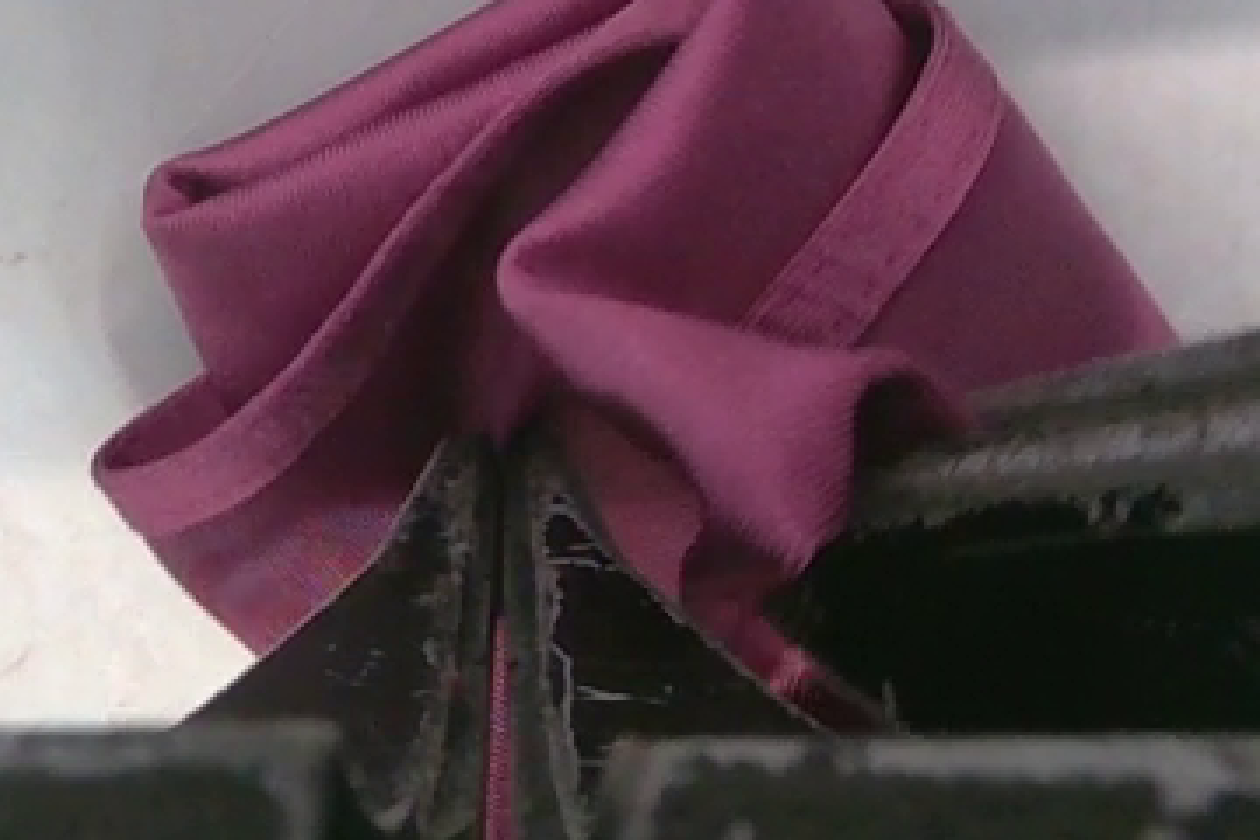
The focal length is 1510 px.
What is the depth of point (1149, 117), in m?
0.146
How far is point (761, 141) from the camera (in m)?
0.124
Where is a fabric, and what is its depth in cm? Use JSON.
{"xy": [677, 225], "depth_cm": 12.3}
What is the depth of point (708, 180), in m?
0.123
